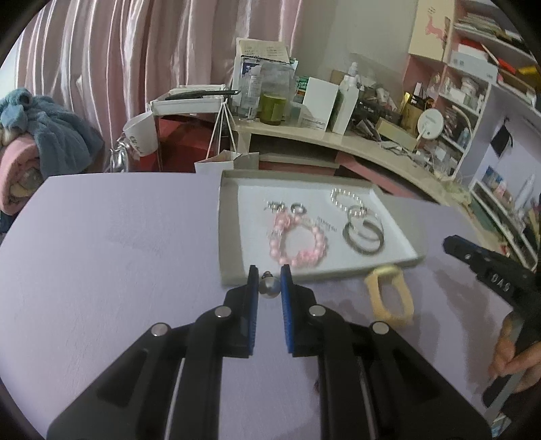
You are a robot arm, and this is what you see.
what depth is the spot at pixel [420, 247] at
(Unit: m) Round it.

0.31 metres

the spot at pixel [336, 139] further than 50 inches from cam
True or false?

False

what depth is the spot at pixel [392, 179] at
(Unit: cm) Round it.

66 centimetres

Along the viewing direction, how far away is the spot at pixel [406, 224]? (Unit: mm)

352 millimetres

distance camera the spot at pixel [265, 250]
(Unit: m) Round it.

0.25 metres

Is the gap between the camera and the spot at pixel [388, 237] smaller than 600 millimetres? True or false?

True

